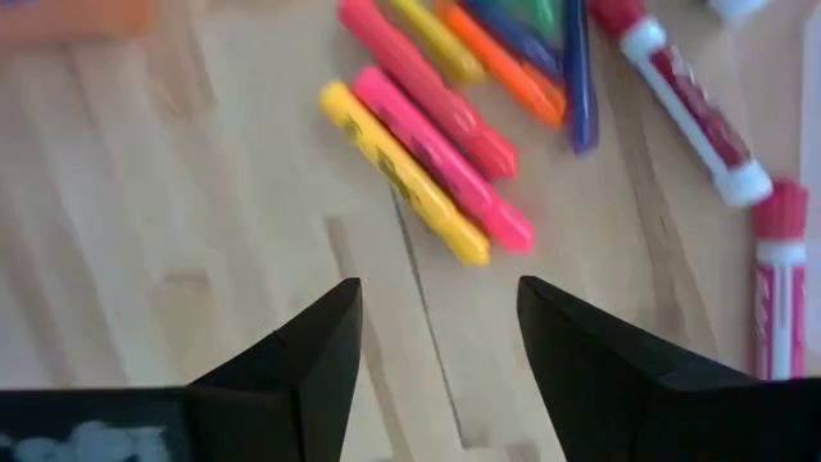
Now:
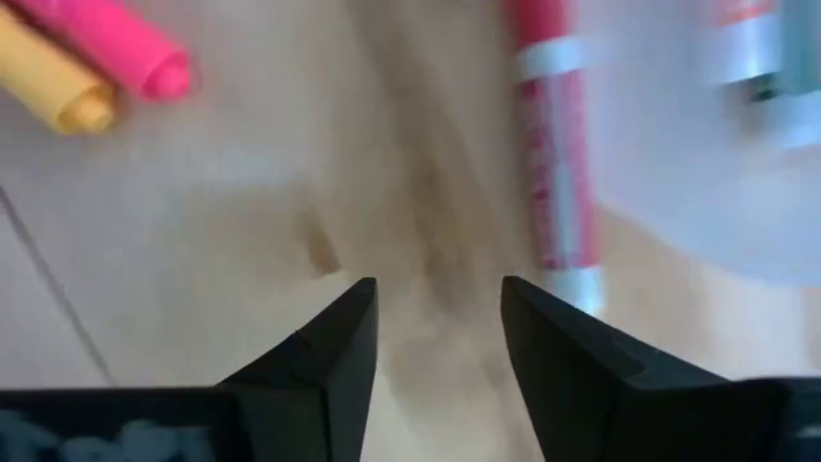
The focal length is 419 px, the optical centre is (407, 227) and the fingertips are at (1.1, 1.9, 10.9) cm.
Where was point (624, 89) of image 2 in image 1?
out of view
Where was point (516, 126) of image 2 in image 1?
[750, 291]
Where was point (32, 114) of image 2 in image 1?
[454, 255]
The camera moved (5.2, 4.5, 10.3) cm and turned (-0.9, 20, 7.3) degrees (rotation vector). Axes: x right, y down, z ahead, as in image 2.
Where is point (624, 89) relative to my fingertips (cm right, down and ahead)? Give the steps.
In image 1: out of view, so can't triangulate
Depth by eye ≈ 14.6 cm
Right of the camera ≈ 7.7 cm
Down from the camera ≈ -4.9 cm
Offset = (right, down, depth) − fingertips = (7.7, -4.9, 14.6) − (1.1, 1.9, 10.9) = (6.6, -6.8, 3.7) cm
Is that point where the fingertips would close? no
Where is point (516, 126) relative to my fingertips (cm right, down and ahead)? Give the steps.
In image 1: (750, 291)
Lens distortion: small
Without the rotation = (750, 291) rotated by (0.9, -20, -7.3) degrees = (557, 245)
Disparity in y = 245 − 126 = 119 px
Pixels from centre = 245 − 227 = 18 px
Depth = (focal length × move down − pixels from centre × move ahead) ÷ disparity = (419 × 4.5 − 18 × 10.3) ÷ 119 = (1885.5 − 185.4) ÷ 119 = 1700.1 ÷ 119 = 14.3 cm
Right of the camera = (x − centre x) × depth ÷ focal length = (516 − 407) × 14.3 ÷ 419 = 3.7 cm
Down from the camera = (y − centre y) × depth ÷ focal length = (126 − 227) × 14.3 ÷ 419 = -3.4 cm
Offset = (right, down, depth) − fingertips = (3.7, -3.4, 14.3) − (1.1, 1.9, 10.9) = (2.6, -5.3, 3.4) cm
Is that point where the fingertips would close? no
